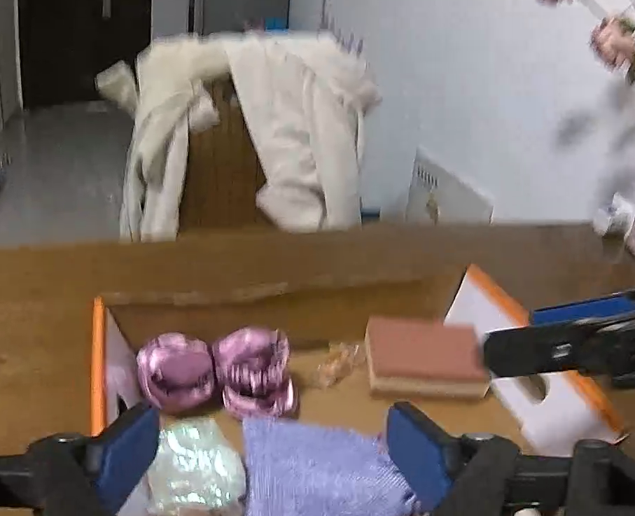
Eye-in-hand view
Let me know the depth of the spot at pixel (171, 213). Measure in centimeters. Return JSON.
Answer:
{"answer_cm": 107.8}
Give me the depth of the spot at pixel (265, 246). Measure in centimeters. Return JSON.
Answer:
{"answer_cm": 61.3}
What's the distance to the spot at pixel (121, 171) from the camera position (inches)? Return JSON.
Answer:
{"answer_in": 112.4}
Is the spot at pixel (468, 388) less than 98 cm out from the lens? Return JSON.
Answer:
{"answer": true}
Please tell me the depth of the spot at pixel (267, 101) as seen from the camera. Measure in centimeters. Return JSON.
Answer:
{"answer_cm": 107.0}
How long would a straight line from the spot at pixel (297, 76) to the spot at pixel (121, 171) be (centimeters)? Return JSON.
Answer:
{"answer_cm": 209.4}
